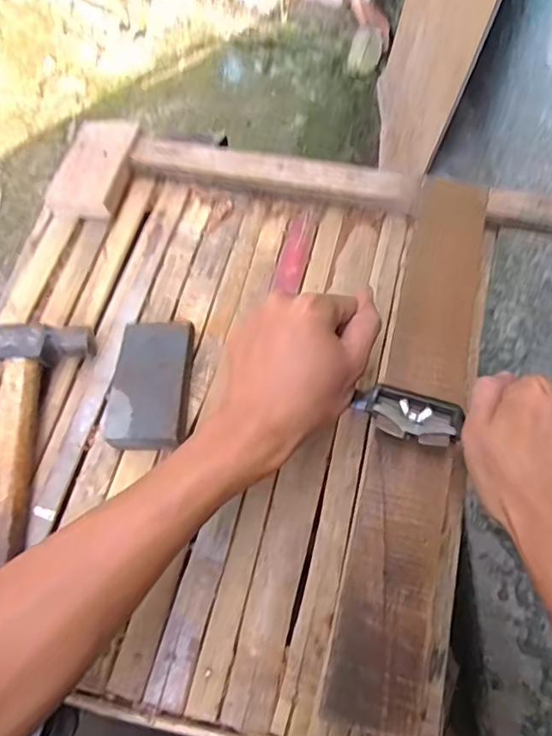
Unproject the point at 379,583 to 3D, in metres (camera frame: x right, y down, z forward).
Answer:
(0.057, 0.119, 0.304)

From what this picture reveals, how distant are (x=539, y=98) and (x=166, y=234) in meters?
0.45

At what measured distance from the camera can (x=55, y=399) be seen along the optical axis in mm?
412

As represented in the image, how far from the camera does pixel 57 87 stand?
115.1 cm

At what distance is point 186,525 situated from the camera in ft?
0.93

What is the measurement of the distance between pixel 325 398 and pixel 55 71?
1158 mm

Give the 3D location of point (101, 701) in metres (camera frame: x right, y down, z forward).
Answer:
(-0.104, 0.200, 0.330)

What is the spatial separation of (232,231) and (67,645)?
1.087 feet

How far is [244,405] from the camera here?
1.025 feet

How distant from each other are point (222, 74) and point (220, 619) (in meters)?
1.10

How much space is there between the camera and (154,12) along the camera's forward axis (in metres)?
1.26

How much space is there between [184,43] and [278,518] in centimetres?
116.1

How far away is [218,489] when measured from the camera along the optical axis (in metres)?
0.29

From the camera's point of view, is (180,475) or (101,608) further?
(180,475)

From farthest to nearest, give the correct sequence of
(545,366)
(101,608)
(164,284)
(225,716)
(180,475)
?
(545,366)
(164,284)
(225,716)
(180,475)
(101,608)

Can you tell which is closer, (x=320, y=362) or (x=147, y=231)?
(x=320, y=362)

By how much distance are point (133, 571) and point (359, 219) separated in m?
0.33

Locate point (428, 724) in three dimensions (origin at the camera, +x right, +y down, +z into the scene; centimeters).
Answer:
(8.6, 20.2, 30.7)

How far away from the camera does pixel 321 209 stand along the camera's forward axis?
473 mm

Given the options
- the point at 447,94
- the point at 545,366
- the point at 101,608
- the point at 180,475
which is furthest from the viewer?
the point at 447,94

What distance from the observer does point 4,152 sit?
42.70 inches

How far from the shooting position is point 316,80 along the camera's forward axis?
3.716 ft

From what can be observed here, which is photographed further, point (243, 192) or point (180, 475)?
point (243, 192)
